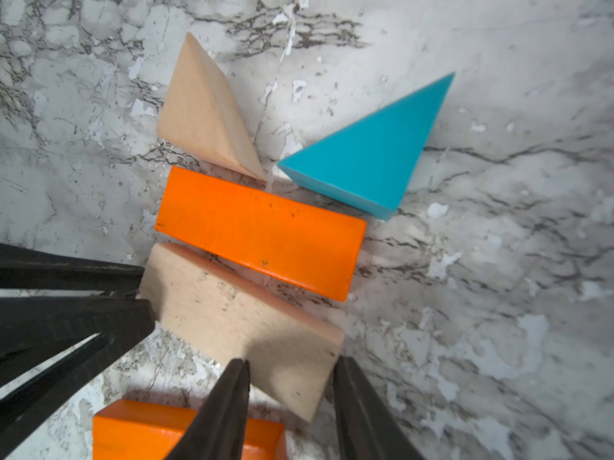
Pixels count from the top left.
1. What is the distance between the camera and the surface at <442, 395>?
94 millimetres
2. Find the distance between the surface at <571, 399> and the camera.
88 millimetres
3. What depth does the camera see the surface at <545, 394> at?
89 millimetres
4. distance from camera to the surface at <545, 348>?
90 millimetres
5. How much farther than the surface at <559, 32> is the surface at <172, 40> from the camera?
33 millimetres
